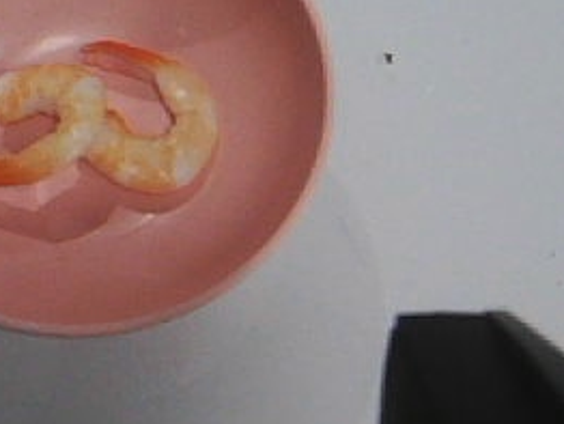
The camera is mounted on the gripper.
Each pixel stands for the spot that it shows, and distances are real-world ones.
The distance of point [214, 412] from point [91, 24] is about 124 mm.
The depth of point [403, 283] is 332 mm.
Along the camera's viewing axis, point [382, 216] is 338 mm out.
